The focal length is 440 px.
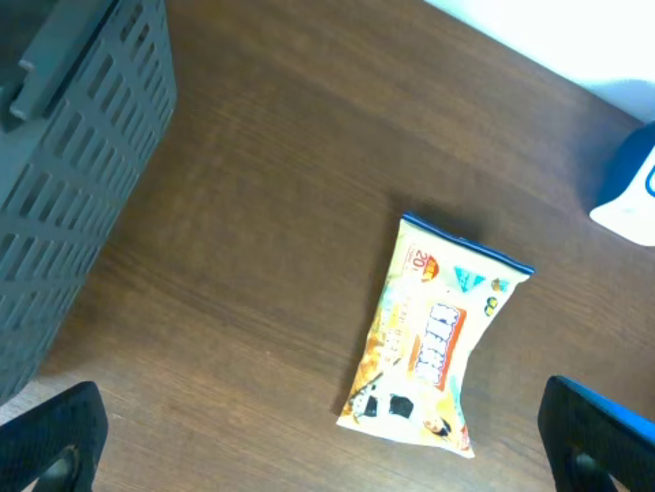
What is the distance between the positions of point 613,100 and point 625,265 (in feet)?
0.644

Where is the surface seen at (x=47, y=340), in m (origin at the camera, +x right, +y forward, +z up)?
(-0.255, 0.399, -0.086)

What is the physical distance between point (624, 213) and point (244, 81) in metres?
0.429

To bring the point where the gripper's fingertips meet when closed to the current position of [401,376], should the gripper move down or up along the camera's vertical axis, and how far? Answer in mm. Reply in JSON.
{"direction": "down", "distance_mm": 93}

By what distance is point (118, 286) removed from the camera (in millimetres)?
434

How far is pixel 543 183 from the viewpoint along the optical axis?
1.654 feet

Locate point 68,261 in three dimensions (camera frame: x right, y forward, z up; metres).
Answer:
(-0.205, 0.349, -0.013)

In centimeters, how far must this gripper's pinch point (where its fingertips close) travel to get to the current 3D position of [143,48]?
27.7

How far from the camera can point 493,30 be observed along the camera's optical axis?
50.7 cm

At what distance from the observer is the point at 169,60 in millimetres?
354

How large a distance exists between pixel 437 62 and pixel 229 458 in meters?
0.477

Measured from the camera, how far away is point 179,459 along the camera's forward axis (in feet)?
1.402

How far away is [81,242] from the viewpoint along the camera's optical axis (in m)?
0.354

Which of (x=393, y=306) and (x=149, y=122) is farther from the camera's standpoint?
(x=393, y=306)

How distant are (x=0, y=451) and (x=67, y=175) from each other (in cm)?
23.8

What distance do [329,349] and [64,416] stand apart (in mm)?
386

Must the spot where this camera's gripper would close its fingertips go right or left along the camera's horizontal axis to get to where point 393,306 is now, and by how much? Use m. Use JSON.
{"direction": "right", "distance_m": 0.067}

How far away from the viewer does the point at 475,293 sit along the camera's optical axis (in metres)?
0.431

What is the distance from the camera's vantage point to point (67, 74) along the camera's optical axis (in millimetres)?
217

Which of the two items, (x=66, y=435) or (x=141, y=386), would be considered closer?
(x=66, y=435)

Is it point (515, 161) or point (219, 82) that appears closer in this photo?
point (219, 82)

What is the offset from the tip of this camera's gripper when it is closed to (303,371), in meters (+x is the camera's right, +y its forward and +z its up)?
(-0.023, 0.355, -0.093)

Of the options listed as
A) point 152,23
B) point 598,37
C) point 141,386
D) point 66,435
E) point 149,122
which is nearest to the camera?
point 66,435

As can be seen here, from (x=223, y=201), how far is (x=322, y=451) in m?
0.273

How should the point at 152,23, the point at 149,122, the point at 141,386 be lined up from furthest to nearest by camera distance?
1. the point at 141,386
2. the point at 149,122
3. the point at 152,23

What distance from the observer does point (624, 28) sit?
0.440m

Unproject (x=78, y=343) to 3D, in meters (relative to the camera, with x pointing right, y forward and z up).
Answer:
(-0.241, 0.425, -0.094)
